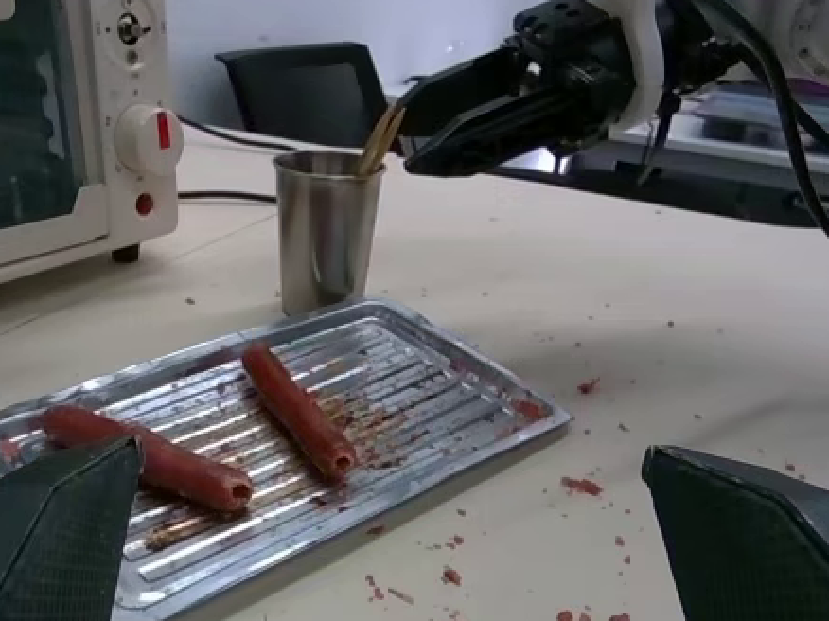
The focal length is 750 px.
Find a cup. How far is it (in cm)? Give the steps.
Position in the image: (328, 201)
Edge pixels: (328, 152), (335, 302)
Span in the image = √((335 − 328)² + (302 − 152)²) = 150 px
Real span ≈ 8.0 cm
Depth = focal length × real span / span in the image = 750 × 8.0 / 150 = 40.0 cm
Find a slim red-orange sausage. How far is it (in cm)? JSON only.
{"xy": [176, 470], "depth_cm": 26.5}
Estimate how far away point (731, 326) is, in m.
0.46
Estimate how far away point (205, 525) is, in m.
0.25
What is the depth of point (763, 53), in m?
0.32
